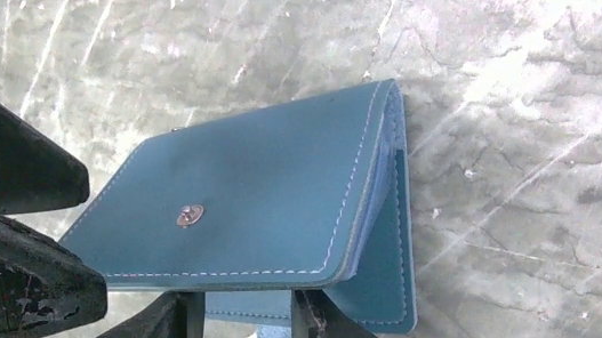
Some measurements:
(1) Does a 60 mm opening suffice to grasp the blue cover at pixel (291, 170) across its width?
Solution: Nope.
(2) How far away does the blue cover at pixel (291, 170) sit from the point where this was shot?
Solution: ~13 cm.
